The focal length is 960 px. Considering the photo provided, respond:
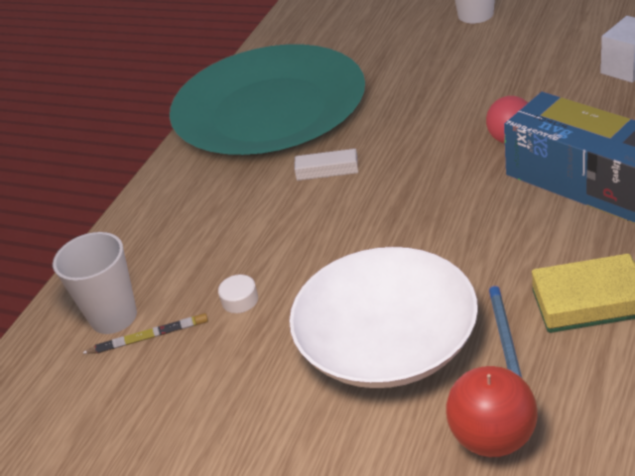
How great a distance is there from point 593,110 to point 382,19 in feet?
1.54

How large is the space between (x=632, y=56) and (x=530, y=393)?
56.1 cm

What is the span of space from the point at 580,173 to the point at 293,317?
34.9cm

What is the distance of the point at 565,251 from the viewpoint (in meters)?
0.99

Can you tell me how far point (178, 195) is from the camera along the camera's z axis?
117.4 cm

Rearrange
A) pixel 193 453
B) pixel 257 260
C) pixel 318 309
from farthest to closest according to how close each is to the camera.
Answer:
1. pixel 257 260
2. pixel 318 309
3. pixel 193 453

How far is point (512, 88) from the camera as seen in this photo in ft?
4.05

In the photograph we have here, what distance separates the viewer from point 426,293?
95.8 cm

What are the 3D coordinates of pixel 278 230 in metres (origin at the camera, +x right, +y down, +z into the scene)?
(-0.044, -0.008, 1.092)

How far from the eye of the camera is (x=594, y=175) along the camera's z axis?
3.300 feet

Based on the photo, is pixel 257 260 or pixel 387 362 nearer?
pixel 387 362

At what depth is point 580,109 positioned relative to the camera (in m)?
1.05

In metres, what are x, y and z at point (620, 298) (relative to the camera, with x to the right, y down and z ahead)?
(0.280, 0.056, 0.891)

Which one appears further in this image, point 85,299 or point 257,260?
point 257,260

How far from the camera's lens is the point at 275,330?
3.190 ft

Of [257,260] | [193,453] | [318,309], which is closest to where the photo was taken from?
[193,453]

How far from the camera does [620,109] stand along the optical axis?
1.16m

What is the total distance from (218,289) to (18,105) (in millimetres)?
1856

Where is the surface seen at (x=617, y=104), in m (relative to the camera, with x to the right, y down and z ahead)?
(0.365, -0.162, 1.172)

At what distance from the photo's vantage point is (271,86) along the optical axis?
1325 mm

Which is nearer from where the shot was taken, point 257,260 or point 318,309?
point 318,309

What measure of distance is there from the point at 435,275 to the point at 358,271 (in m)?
0.08

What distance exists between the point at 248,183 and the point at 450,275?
0.33 meters
